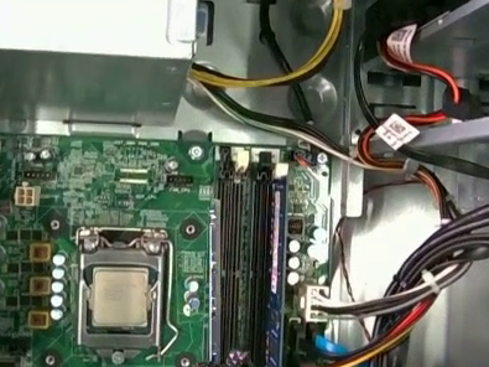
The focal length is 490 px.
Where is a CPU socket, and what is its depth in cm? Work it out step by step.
Pixel: (125, 263)
Edges: (124, 228), (124, 353)
Span in the image = 353 - 228 = 125 px
Physical span: about 6.9 cm
Depth = focal length * physical span / span in the image = 490 * 6.9 / 125 = 27.0 cm
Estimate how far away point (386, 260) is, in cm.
30.2
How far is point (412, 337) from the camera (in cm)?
30.6
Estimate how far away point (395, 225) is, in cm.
30.2
